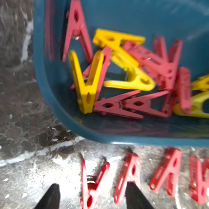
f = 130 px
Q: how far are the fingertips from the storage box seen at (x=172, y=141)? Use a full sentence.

The separation between the fingertips and the storage box seen at (x=172, y=141) measures 65 millimeters.

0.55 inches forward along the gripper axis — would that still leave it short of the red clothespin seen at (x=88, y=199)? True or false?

true

